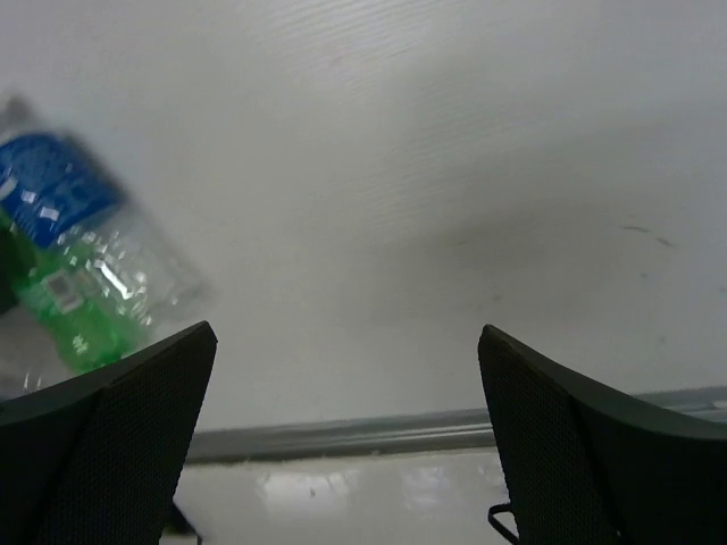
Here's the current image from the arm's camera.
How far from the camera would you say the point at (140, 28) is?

11.6 in

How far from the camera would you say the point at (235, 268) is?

14.6 in

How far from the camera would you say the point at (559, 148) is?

10.9 in

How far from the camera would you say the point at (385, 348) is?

14.9 in

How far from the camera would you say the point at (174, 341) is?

4.8 in

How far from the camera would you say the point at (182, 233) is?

14.4 in

